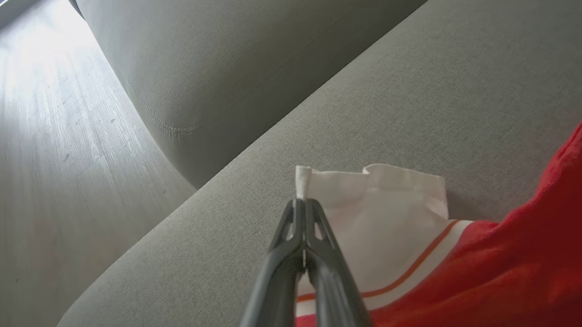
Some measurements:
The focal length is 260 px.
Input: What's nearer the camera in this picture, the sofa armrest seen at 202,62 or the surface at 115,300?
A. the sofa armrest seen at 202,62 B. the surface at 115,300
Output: B
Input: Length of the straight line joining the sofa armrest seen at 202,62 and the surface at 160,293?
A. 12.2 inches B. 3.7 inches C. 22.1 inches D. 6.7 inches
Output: A
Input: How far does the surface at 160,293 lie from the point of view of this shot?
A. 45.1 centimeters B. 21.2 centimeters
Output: B
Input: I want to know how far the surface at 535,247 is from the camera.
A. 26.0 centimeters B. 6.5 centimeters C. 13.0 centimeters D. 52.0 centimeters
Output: C
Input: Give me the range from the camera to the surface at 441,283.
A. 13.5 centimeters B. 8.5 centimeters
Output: A
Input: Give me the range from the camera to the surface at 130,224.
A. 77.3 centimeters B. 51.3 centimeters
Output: A
